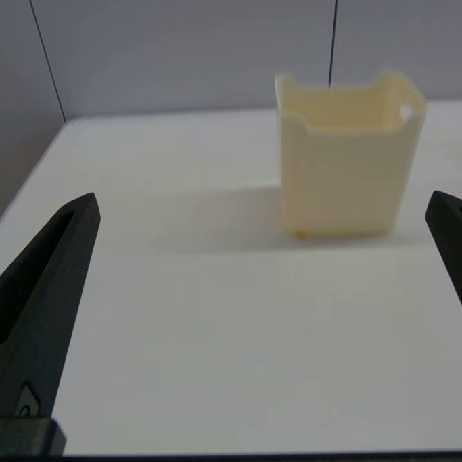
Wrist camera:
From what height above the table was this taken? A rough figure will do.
about 26 centimeters
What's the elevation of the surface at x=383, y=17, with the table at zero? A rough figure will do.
about 12 centimeters
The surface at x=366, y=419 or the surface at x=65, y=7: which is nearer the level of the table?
the surface at x=366, y=419
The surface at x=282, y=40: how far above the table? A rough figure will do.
about 10 centimeters
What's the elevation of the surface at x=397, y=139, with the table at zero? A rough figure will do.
about 10 centimeters
